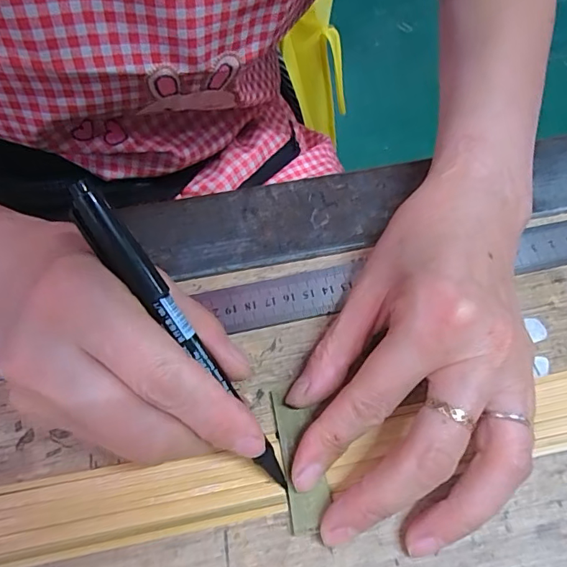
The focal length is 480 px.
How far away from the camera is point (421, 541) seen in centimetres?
16.9

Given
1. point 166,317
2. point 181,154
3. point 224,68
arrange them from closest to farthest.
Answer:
point 166,317, point 224,68, point 181,154

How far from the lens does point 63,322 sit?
0.14 m

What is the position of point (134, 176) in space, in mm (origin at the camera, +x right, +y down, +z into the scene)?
(-101, -72, 324)

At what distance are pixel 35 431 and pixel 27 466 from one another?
0.01 meters

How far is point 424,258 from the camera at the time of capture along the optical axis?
0.18m

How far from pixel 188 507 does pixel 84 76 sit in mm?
197

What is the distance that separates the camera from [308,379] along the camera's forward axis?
0.656 feet

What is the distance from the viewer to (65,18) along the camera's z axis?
206mm

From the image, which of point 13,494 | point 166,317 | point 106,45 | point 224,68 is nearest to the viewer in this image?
point 166,317

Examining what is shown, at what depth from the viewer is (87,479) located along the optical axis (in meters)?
0.19

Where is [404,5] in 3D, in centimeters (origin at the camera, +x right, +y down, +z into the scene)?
(42.9, -98.5, 169.2)

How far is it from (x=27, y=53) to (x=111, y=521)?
7.86 inches

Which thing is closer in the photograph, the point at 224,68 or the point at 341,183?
the point at 224,68

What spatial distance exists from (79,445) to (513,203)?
0.22m

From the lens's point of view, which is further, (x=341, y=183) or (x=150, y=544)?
(x=341, y=183)

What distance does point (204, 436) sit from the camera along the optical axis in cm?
16.3

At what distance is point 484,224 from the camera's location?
201 millimetres

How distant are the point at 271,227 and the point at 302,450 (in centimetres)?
12.8

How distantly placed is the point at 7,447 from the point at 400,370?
0.17 m

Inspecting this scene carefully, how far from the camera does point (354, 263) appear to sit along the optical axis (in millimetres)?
256

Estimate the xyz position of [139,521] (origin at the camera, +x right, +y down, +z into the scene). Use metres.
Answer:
(-0.055, 0.091, 0.183)
